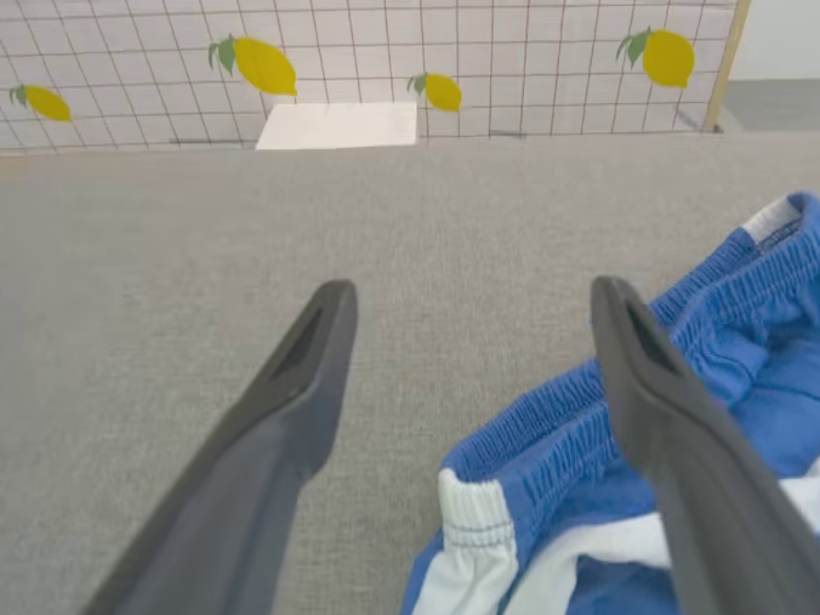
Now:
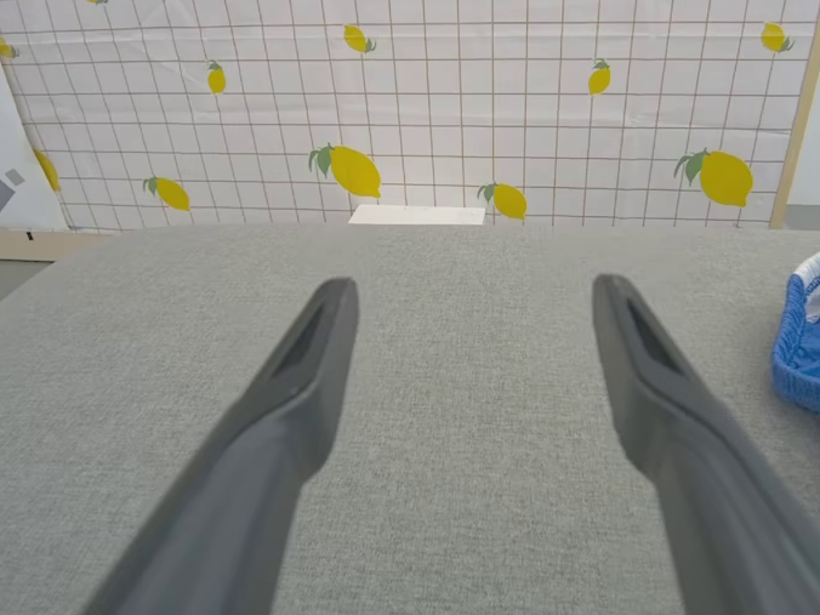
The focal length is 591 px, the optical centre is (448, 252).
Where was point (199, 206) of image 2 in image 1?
[83, 117]
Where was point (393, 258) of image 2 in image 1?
[350, 201]
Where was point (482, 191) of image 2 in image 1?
[412, 82]
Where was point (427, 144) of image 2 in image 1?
[347, 32]
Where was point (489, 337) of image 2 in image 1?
[487, 304]
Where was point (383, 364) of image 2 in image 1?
[370, 352]
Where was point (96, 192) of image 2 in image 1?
out of view
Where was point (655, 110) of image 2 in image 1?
out of view
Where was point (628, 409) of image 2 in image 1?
on the gripper
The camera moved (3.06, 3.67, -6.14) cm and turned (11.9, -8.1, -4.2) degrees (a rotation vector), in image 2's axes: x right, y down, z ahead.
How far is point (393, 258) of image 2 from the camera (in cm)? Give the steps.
Match in image 1: (350, 201)
Lens distortion: small
Without the rotation = (350, 201) rotated by (-11.9, 8.1, 4.2) degrees = (434, 320)
Shift in y = 320 − 258 = 62 px
Pixels from centre = 320 − 252 = 68 px
Depth = (focal length × move down − pixels from centre × move ahead) ÷ shift = (591 × 3.67 − 68 × (-6.14)) ÷ 62 = (2168.97 − (-417.52)) ÷ 62 = 2586.49 ÷ 62 = 41.7 cm
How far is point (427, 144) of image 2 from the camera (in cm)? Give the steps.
Match in image 1: (347, 32)
Lens distortion: small
Without the rotation = (347, 32) rotated by (-11.9, 8.1, 4.2) degrees = (446, 162)
Shift in x = 446 − 427 = 19 px
Pixels from centre = 446 − 448 = -2 px
Depth = (focal length × move right − pixels from centre × move ahead) ÷ shift = (591 × 3.06 − (-2) × (-6.14)) ÷ 19 = (1808.46 − 12.28) ÷ 19 = 1796.18 ÷ 19 = 94.5 cm
